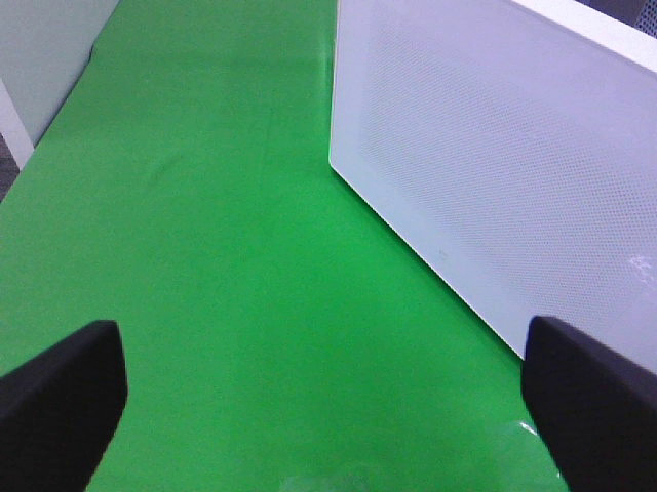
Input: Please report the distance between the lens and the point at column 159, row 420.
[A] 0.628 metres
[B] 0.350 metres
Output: B
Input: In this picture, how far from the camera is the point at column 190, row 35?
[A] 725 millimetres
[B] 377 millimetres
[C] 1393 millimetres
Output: A
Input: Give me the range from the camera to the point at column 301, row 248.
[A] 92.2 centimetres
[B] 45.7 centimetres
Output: B
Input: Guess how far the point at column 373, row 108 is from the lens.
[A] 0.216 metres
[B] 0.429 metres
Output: B
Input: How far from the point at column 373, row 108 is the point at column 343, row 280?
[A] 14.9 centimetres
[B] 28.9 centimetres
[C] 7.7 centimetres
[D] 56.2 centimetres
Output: A
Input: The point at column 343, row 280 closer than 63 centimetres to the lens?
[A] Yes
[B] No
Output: A
